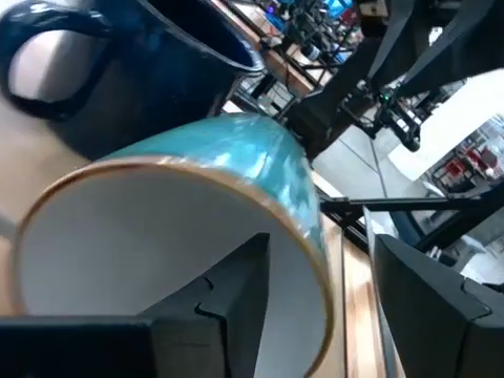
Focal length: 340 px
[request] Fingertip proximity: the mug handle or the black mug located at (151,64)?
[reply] the black mug
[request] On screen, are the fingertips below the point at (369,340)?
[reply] no
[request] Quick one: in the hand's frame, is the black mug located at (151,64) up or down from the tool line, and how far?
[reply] up 2.3 inches
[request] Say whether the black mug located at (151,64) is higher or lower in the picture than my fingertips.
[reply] higher
